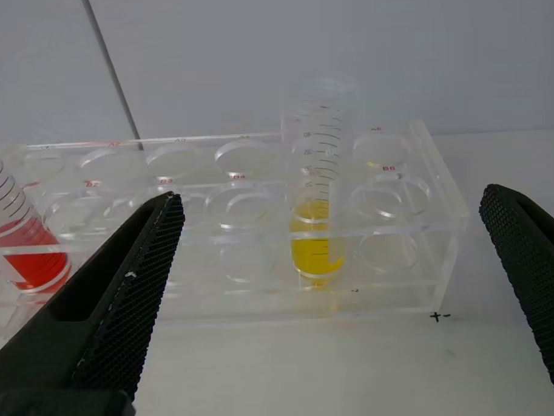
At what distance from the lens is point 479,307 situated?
205mm

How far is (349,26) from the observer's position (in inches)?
11.01

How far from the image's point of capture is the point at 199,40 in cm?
28.8

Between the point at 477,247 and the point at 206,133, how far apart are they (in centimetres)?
22.7

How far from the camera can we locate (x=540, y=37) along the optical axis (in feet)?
0.927

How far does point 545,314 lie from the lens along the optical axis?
8.8cm

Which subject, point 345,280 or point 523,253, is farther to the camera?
point 345,280

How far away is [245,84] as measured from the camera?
0.310 meters

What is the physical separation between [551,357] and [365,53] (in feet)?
0.837

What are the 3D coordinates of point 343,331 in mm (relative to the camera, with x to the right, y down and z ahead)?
(35, 64, 202)

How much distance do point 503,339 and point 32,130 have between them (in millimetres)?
372

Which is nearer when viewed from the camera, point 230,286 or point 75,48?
point 230,286

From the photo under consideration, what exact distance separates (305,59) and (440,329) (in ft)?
0.684

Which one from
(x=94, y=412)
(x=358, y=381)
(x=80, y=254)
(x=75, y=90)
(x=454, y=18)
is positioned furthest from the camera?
(x=75, y=90)

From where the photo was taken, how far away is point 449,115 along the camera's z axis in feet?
1.066

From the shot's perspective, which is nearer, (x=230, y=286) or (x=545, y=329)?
(x=545, y=329)

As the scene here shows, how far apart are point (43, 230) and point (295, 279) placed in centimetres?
12.9

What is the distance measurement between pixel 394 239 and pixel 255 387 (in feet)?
0.383

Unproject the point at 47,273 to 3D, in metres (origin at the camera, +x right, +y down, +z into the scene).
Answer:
(-0.114, 0.033, 0.203)

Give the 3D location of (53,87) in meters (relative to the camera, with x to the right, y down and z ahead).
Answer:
(-0.170, -0.092, 0.314)

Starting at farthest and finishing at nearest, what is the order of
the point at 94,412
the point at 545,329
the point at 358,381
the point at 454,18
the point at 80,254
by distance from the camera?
the point at 454,18, the point at 80,254, the point at 358,381, the point at 545,329, the point at 94,412

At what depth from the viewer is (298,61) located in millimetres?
297

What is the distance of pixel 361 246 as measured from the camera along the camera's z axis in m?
0.234
